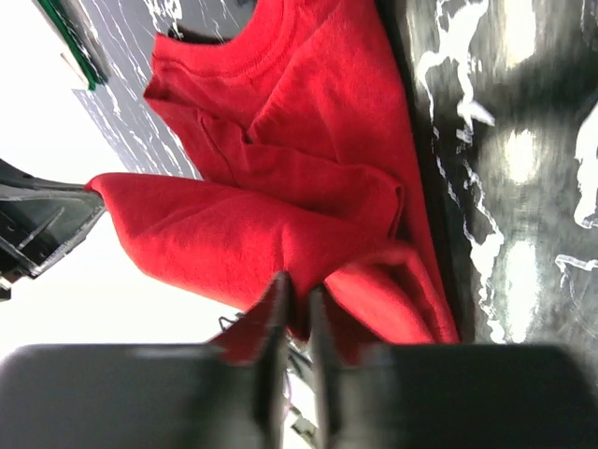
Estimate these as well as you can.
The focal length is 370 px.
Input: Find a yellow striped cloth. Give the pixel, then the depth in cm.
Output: not in view
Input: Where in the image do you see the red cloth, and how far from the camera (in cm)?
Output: (x=299, y=187), 20.7 centimetres
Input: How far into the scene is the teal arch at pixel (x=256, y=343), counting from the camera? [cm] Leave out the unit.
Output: not in frame
